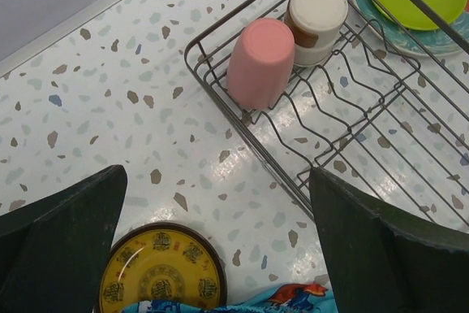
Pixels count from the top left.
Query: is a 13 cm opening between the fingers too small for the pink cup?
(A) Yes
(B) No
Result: B
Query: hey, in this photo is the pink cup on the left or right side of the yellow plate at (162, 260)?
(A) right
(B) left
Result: A
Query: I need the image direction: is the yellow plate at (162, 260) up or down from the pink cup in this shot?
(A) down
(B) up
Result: A
